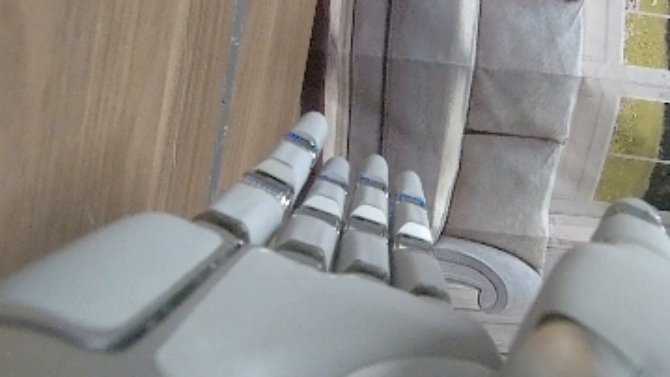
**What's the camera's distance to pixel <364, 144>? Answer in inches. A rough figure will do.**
24

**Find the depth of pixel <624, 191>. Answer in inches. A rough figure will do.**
21

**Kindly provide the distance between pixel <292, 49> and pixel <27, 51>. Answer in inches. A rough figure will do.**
14

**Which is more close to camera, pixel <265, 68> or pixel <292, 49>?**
pixel <265, 68>

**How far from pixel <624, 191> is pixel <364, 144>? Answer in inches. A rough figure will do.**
16

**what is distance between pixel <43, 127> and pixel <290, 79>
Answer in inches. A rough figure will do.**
14

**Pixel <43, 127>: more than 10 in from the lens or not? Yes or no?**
no

